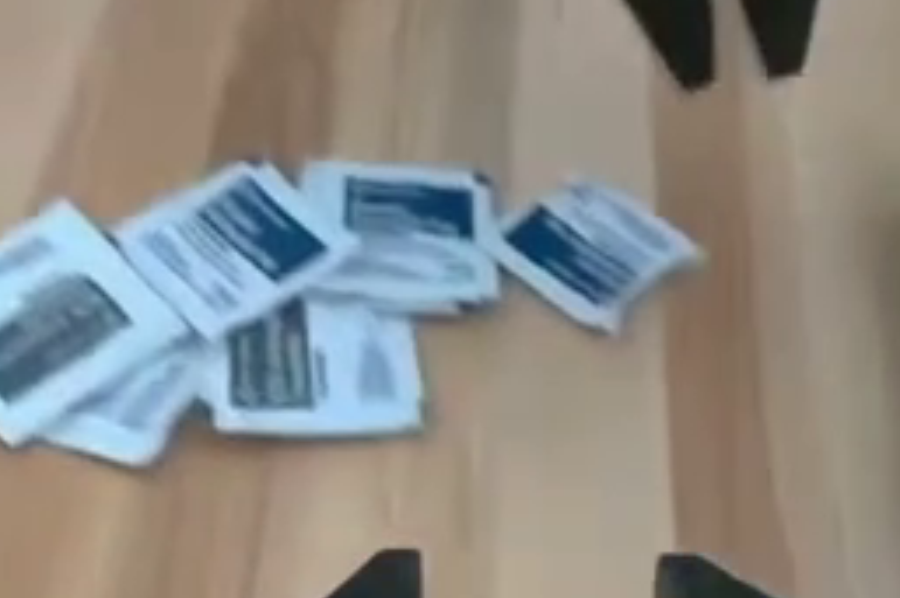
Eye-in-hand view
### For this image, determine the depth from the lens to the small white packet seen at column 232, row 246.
It's 30.6 cm away.

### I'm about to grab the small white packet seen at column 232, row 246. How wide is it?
About 4.8 cm across.

